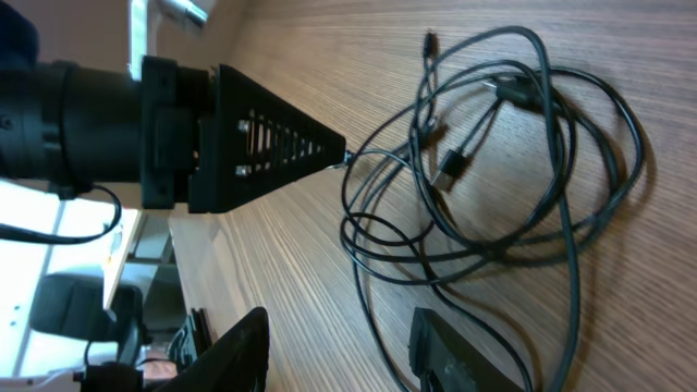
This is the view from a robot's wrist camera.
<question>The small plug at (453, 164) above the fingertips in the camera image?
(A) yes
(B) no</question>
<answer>(A) yes</answer>
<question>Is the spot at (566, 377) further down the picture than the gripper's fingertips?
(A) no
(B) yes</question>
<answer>(B) yes</answer>
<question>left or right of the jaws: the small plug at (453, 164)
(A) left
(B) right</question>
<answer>(B) right</answer>
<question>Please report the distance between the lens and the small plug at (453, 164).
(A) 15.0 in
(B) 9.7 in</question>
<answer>(B) 9.7 in</answer>
